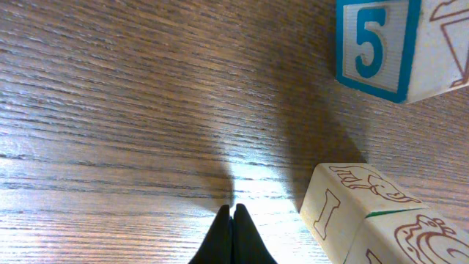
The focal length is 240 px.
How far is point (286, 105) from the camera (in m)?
0.088
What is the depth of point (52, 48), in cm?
6.3
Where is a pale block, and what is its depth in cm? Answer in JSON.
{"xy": [352, 193], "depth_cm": 8.5}
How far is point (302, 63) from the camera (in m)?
0.082
